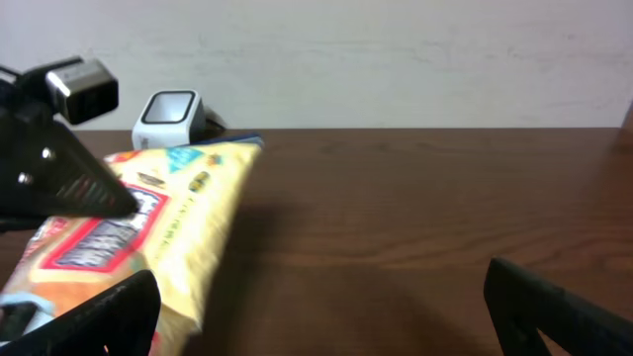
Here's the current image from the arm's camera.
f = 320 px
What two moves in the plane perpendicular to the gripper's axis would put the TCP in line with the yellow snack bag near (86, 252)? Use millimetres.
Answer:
Move the gripper 127 millimetres to the left and 41 millimetres down.
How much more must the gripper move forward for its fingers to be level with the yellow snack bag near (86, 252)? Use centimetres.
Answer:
7.1 centimetres more.
